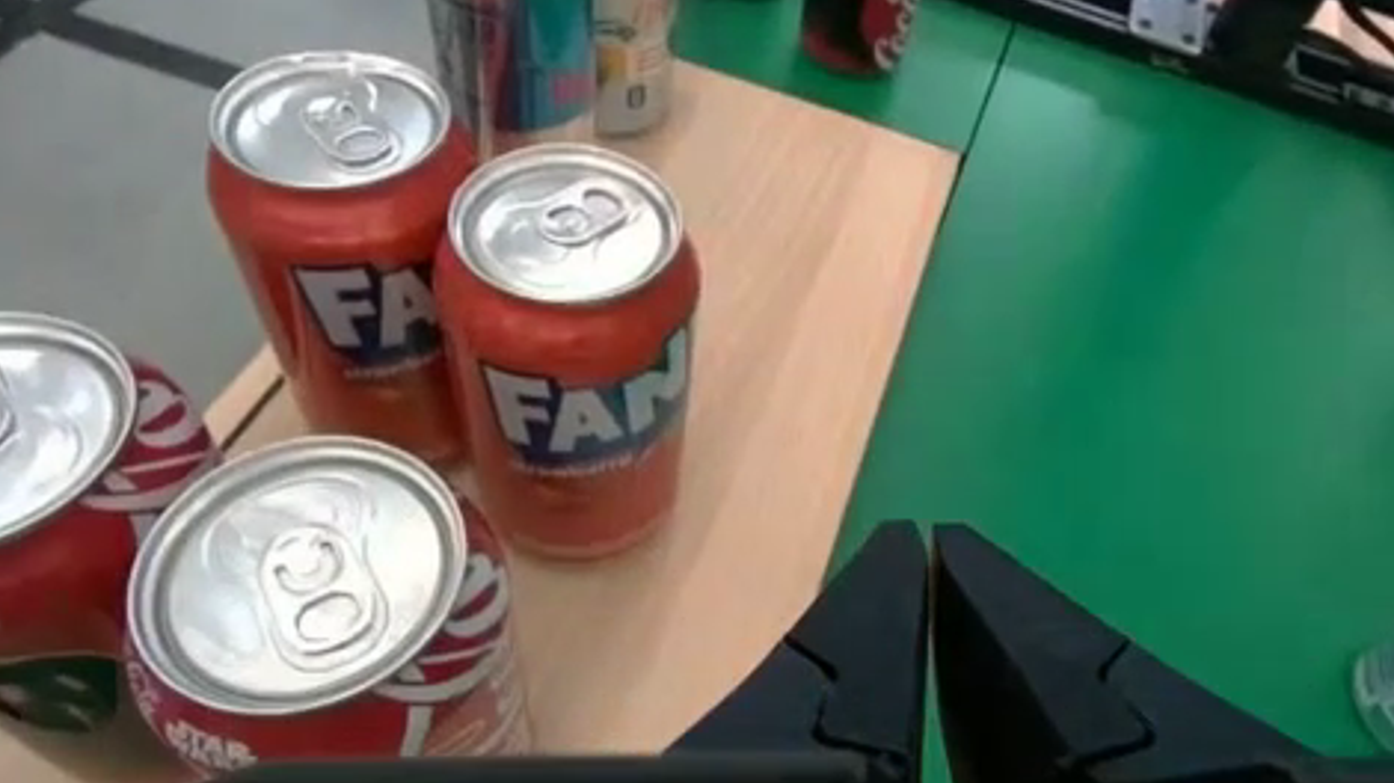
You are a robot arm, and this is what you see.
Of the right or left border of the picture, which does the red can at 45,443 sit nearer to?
Left.
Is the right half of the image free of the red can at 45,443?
Yes.
